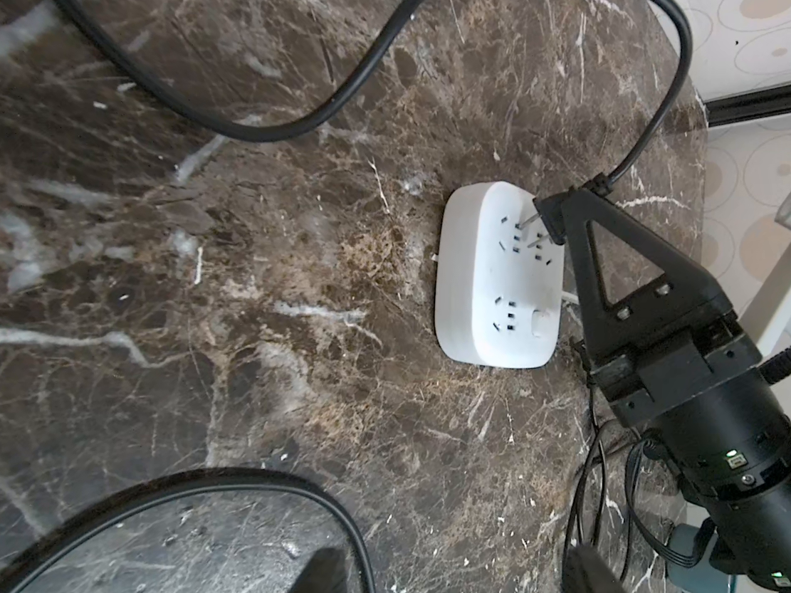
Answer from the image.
How far must I push the gripper forward so the fingertips line up with the white socket block in centimetres? Tell me briefly.
17.3 centimetres from the fingertips.
Where is the white socket block left-right relative to the gripper fingers, and how far in centimetres? Tell me briefly.
About 2.4 centimetres right, I think.
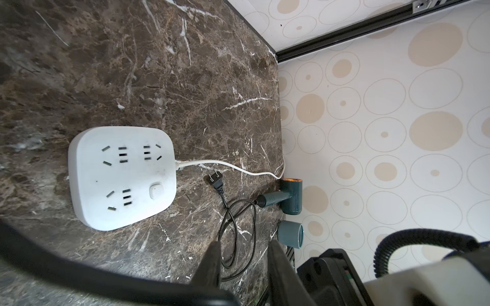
How far must I push the gripper forward so the fingertips line up with the socket block seen at <122, 177> in centimetres? Tell me briefly.
8.4 centimetres from the fingertips.
Where is the socket block seen at <122, 177> left-right relative to the gripper fingers, and how far in centimetres? Tell me briefly.
About 12.4 centimetres left, I think.
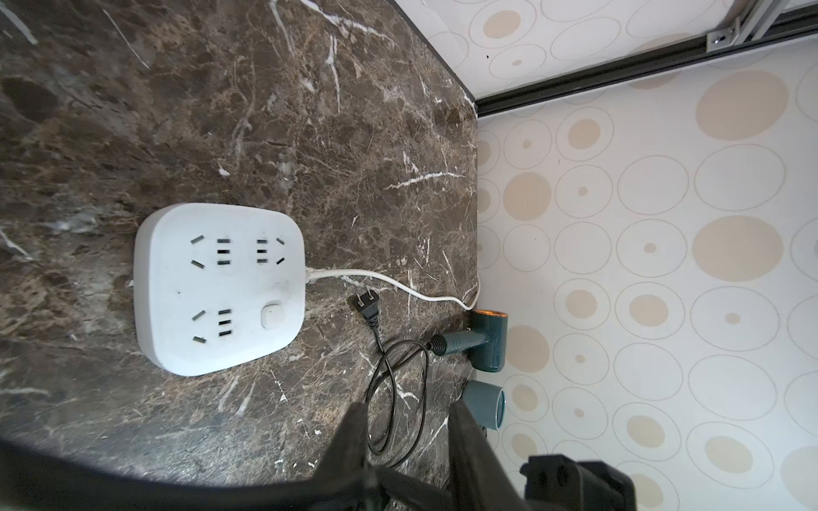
How far must I push the gripper forward so the fingertips line up with the socket block in centimetres? Tell me briefly.
8.8 centimetres from the fingertips.
Where is the socket block left-right relative to the gripper fingers, and how far in centimetres? Tell me briefly.
About 11.5 centimetres left, I think.
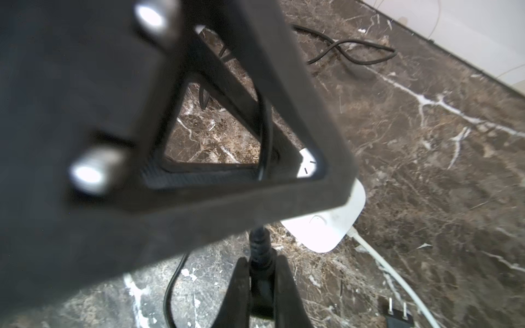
How far must I push the gripper forward so the fingertips line up with the white socket block seen at <326, 224> in centimetres? Tell me briefly.
9.6 centimetres from the fingertips.
Where is the white socket block seen at <326, 224> left-right relative to the gripper fingers, and how far in centimetres? Tell me briefly.
About 7.3 centimetres right, I think.
